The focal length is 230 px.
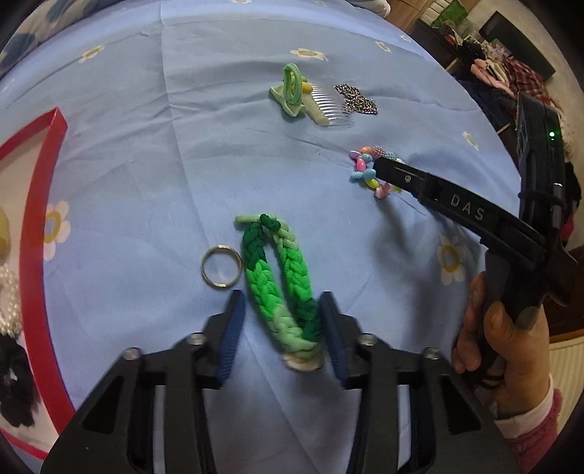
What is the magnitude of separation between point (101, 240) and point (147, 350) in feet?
0.239

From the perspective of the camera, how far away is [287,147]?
163mm

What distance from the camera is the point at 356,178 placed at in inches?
6.61

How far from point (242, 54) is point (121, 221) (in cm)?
22.6

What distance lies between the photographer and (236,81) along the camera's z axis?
17.6 cm

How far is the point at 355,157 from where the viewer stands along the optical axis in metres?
0.176

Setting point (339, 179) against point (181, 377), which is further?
point (339, 179)

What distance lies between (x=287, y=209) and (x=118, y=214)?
0.111 m

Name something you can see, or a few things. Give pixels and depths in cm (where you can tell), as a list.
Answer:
- small metal ring [220, 268]
- bead bracelet [365, 172]
- red-rimmed tray [36, 218]
- green braided bracelet [281, 284]
- blue bedsheet [146, 163]: 13.1 cm

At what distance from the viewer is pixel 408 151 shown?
7.91 inches

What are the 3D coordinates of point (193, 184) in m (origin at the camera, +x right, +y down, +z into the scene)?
(-0.057, -0.037, 0.135)

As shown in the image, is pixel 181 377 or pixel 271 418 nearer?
pixel 181 377

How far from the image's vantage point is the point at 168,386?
5.2cm

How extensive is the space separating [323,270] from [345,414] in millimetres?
95

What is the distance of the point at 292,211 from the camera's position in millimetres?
145

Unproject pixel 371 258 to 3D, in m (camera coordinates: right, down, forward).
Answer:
(0.061, 0.012, 0.147)

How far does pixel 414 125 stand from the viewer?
229 millimetres

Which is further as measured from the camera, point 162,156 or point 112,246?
point 162,156
